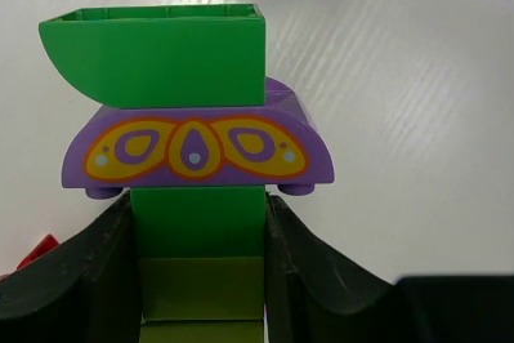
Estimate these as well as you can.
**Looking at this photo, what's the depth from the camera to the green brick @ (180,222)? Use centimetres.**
The depth is 11.9 cm.

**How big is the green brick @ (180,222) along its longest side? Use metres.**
About 0.031 m.

